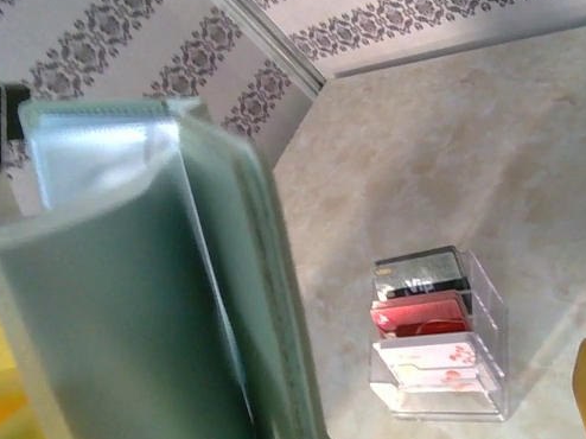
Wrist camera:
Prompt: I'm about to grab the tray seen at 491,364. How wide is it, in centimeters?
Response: approximately 11.3 cm

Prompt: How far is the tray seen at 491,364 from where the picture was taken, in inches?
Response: approximately 14.2 in

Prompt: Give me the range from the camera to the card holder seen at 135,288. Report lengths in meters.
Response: approximately 0.071 m

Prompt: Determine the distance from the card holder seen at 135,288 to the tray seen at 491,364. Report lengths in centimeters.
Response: approximately 34.4 cm

